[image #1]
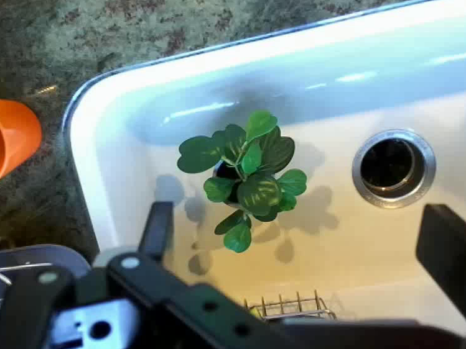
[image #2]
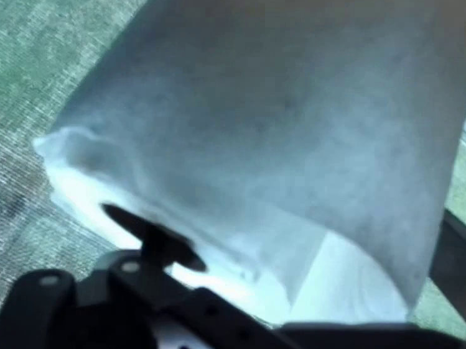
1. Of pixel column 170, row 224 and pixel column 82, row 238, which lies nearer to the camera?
pixel column 170, row 224
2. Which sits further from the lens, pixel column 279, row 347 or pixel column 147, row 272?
pixel column 147, row 272
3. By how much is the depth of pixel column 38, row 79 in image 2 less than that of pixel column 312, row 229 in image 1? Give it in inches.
8.5 in
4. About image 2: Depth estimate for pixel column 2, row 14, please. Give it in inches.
roughly 9.6 in
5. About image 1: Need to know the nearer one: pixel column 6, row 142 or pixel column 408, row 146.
pixel column 6, row 142
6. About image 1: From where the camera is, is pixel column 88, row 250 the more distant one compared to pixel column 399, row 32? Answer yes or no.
yes
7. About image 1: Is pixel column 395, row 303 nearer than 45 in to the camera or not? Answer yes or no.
yes
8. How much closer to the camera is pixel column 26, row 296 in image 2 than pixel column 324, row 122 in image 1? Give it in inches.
13.1 in
